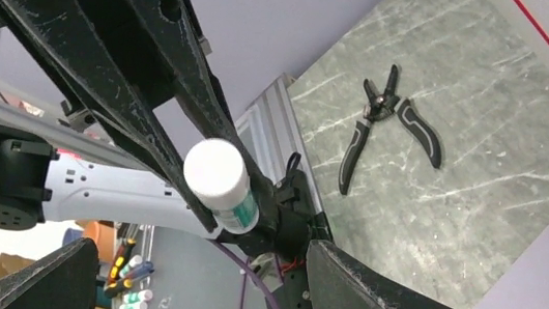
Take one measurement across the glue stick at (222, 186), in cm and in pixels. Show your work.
Physical span ≈ 1.8 cm
Edges: (196, 194), (249, 179)
Apparent span = sqrt((249 - 196)^2 + (194 - 179)^2) = 55 px
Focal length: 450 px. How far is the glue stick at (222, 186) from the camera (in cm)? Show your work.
Depth = focal length * physical span / apparent span = 450 * 1.8 / 55 = 14.7 cm
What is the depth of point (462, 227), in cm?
44.7
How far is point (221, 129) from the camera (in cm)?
17.6
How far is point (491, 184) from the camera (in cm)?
43.8
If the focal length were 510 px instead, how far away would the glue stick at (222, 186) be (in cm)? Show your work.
Depth = focal length * physical span / apparent span = 510 * 1.8 / 55 = 16.7 cm
